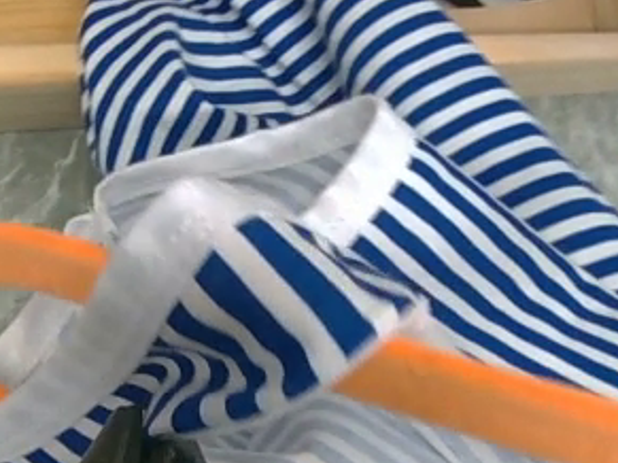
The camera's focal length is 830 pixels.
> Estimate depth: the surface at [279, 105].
0.275 m
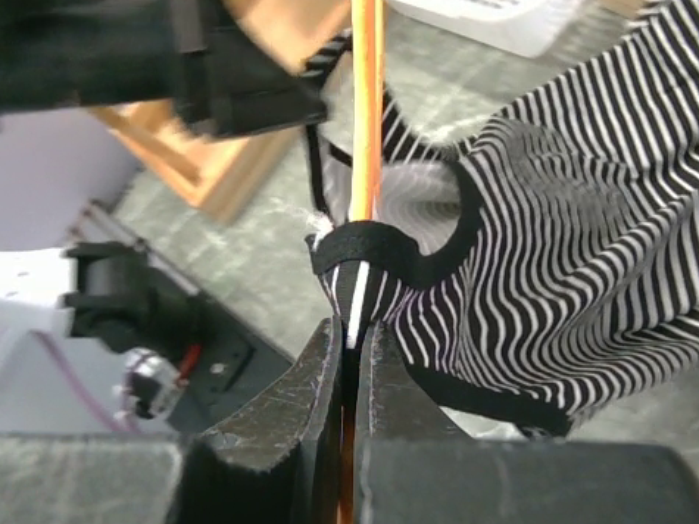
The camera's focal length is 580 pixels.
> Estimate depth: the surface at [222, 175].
0.626 m
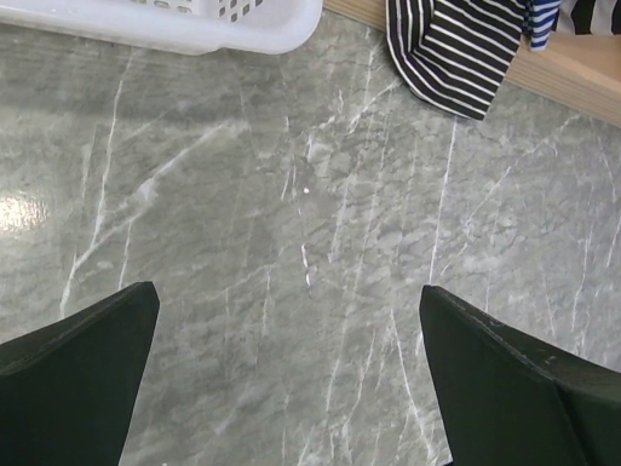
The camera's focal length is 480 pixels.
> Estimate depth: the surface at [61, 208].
0.290 m
